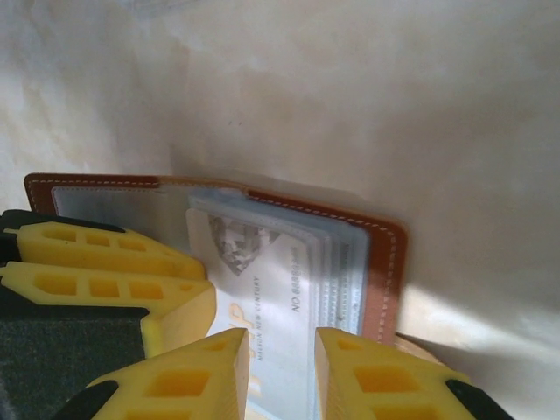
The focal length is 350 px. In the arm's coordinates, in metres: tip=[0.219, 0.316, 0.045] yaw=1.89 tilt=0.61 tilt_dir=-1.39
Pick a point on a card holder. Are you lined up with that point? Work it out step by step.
Card holder: pixel (388, 234)
Going straight down, the gripper lands at: (321, 303)
Offset right in the image ≈ 0.015 m
Offset up in the image ≈ 0.023 m
Image right, in the arm's axes = (cos(yaw), sin(yaw)) = (cos(1.89), sin(1.89)) = (-0.314, 0.949)
Image up, in the arm's axes = (-sin(yaw), cos(yaw)) = (-0.949, -0.314)
Move = offset right × image right + offset up × image up = 0.015 × (-0.314, 0.949) + 0.023 × (-0.949, -0.314) = (-0.027, 0.007) m
New position = tip + move = (0.219, 0.316) + (-0.027, 0.007) = (0.192, 0.323) m
Distance to move = √((-0.027)² + 0.007²) = 0.028 m
Lined up (within 0.02 m)? 0.028 ≥ 0.02, so no
